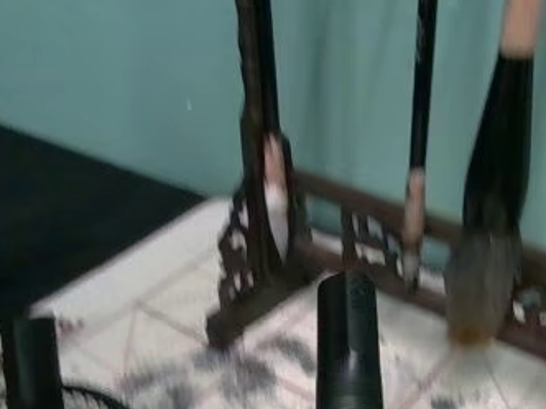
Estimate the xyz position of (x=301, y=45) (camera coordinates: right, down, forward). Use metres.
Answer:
(0.020, -0.108, 0.448)

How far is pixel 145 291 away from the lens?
451 mm

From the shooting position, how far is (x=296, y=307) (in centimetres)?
42.2

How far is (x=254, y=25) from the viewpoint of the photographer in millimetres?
309

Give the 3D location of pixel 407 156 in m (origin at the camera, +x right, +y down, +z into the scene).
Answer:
(0.091, -0.032, 0.435)

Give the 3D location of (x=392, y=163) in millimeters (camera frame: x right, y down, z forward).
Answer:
(83, -28, 445)

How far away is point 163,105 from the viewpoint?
0.57m

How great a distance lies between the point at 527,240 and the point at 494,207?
16.3 centimetres

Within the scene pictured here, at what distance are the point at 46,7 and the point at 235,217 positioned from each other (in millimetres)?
356

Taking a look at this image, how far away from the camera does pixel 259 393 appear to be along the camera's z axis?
35.9 centimetres

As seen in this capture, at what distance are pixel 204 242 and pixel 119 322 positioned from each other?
0.328 ft

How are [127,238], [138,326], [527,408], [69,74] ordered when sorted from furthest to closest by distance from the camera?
[69,74]
[127,238]
[138,326]
[527,408]

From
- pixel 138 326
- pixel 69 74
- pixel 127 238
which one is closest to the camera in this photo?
pixel 138 326

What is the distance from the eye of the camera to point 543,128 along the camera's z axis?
0.36 m

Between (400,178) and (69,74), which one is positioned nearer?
(400,178)

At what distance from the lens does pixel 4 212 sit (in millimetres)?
569

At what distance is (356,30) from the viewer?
416 mm

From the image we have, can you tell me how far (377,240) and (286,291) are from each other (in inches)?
4.02

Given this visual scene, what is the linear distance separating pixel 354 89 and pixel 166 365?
21.5 centimetres

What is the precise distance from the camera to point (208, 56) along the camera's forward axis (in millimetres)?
512

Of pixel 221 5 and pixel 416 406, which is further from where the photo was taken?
pixel 221 5

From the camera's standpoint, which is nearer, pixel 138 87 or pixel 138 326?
pixel 138 326

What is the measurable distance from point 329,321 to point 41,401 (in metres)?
0.11
